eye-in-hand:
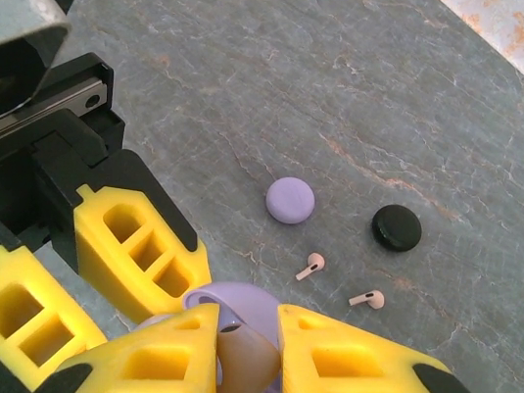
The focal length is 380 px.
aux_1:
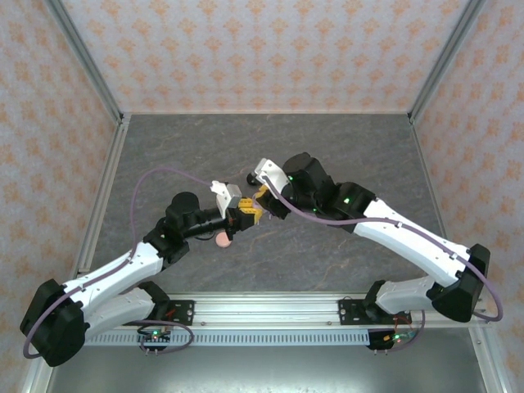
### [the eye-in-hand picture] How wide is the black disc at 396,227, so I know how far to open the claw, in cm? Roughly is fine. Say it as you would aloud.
five centimetres

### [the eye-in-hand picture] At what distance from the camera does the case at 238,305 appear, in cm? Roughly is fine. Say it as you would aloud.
ten centimetres

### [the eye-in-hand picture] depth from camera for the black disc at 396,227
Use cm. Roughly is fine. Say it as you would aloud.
thirty-eight centimetres

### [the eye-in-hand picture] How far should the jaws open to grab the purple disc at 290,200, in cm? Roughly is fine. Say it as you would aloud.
five centimetres

